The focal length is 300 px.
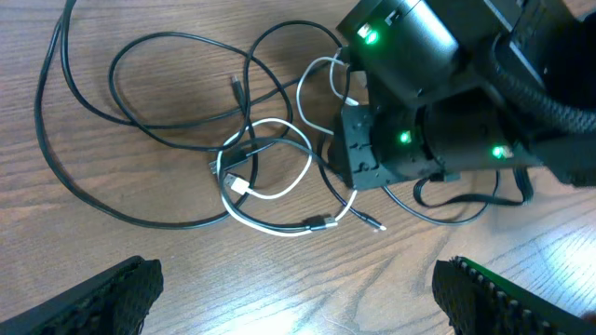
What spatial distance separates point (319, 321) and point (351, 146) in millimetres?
189

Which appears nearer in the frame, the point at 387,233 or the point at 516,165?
the point at 516,165

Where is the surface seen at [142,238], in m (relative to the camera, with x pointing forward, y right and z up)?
(0.283, -0.149, -0.067)

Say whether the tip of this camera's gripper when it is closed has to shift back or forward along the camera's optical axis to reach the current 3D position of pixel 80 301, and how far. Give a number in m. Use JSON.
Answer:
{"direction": "back", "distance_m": 0.030}

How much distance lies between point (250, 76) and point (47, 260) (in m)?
0.266

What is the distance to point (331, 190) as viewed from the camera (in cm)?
34.7

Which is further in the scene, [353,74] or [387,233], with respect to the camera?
[353,74]

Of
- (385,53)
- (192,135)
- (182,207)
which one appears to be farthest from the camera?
(192,135)

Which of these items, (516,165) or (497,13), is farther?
(516,165)

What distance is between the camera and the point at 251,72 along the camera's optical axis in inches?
14.21

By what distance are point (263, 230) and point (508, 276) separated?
0.321 meters

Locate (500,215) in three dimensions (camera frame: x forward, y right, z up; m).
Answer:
(0.404, 0.270, -0.064)

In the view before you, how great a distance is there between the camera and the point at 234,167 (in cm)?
32.5

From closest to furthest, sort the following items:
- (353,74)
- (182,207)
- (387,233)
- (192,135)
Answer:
(182,207), (192,135), (387,233), (353,74)

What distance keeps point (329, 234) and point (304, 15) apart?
0.289 metres

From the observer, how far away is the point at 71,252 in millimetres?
265

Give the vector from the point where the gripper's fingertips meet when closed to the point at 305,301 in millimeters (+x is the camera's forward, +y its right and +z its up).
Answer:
(212, 7, -103)

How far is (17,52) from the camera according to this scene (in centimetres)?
29.7

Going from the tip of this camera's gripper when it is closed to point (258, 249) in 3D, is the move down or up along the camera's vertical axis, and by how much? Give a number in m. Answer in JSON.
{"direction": "down", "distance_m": 0.050}

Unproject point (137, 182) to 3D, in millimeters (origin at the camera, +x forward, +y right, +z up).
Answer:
(295, -159, -15)

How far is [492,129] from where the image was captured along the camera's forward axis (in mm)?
137

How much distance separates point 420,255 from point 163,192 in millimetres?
294

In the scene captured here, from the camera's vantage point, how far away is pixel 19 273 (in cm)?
25.1

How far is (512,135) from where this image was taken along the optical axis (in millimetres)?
132

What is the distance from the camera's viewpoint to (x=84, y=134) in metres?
0.293

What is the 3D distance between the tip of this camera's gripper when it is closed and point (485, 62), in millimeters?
108
